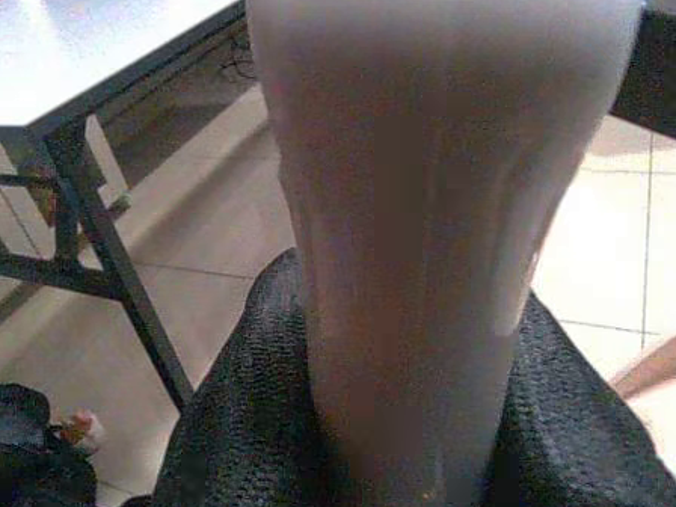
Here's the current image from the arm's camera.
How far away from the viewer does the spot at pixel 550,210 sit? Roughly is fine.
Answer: 6 centimetres
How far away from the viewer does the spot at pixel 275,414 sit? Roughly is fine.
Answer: 6 centimetres
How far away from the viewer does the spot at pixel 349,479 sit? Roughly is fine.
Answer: 6 centimetres
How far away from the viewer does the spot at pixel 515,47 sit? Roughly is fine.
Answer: 6 centimetres
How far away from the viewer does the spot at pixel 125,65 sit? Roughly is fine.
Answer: 56 centimetres
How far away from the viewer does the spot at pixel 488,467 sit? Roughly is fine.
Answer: 6 centimetres
